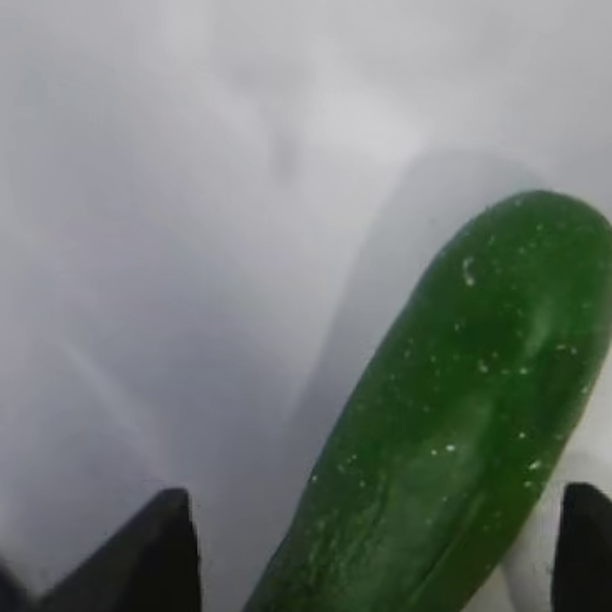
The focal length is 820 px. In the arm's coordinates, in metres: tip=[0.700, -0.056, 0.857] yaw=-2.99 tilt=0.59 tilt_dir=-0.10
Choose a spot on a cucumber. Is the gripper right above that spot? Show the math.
Cucumber: at (423, 485)
Where the gripper would land: (453, 476)
Offset right in the image ~ -0.005 m
Offset up in the image ~ -0.002 m
Image right, in the arm's axes = (cos(yaw), sin(yaw)) = (cos(-2.99), sin(-2.99)) = (-0.989, -0.151)
Image up, in the arm's axes = (-sin(yaw), cos(yaw)) = (0.151, -0.989)
Move = offset right * image right + offset up * image up = -0.005 * (-0.989, -0.151) + (-0.002) * (0.151, -0.989) = (0.005, 0.003) m
Target = tip + move = (0.700, -0.056) + (0.005, 0.003) = (0.705, -0.053) m
Distance to move = sqrt(0.005**2 + 0.003**2) = 0.006 m
Lined up (within 0.02 m)? 0.006 < 0.02, so yes
